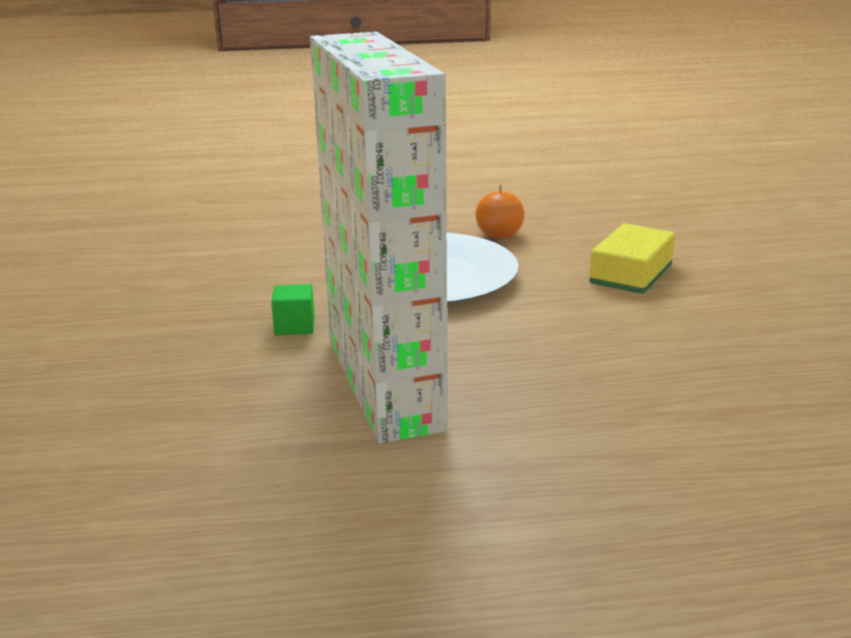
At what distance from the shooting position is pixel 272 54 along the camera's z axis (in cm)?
235.7

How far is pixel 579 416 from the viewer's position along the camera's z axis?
2.693 feet

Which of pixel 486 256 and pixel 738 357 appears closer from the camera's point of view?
pixel 738 357

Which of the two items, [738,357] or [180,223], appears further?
[180,223]

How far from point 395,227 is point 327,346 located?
26.4cm

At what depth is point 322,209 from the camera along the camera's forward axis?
883 millimetres

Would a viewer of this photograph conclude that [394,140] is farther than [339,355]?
No

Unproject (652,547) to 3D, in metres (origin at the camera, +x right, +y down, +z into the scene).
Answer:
(0.158, 0.158, 0.665)

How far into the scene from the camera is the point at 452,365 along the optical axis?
907mm

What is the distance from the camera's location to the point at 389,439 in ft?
2.59

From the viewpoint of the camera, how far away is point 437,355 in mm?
768

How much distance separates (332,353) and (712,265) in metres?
0.47

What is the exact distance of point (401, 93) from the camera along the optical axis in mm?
670

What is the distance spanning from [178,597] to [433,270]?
297 millimetres

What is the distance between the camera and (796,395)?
2.782 ft

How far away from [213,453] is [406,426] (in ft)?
0.52

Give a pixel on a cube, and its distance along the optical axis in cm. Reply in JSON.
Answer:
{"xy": [292, 309], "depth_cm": 95.6}

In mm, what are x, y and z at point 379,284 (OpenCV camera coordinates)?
(-35, -26, 727)
